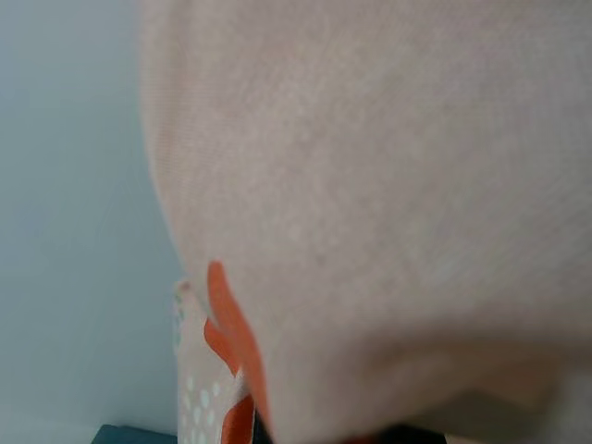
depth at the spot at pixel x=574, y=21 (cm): 7.0
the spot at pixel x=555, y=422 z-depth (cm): 7.0
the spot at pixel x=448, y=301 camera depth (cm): 6.4
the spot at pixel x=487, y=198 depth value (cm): 6.7
